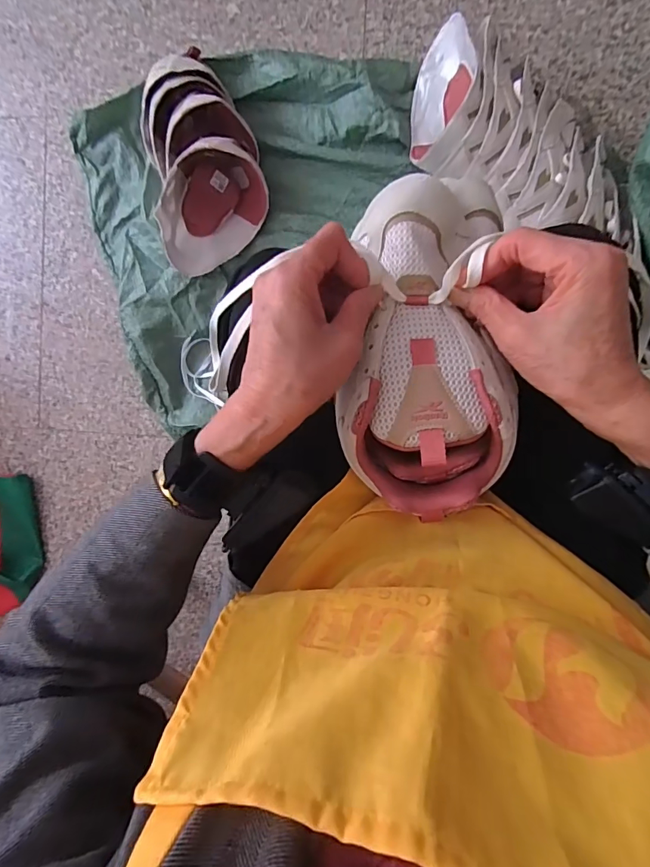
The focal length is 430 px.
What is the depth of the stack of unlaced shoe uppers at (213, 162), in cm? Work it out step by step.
Opposite edges: (169, 54), (220, 265)
Real size ≈ 35.7 cm
Size in the image = √((220 − 169)² + (265 − 54)²) = 217 px
Depth = focal length × real size ÷ size in the image = 430 × 35.7 ÷ 217 = 70.7 cm
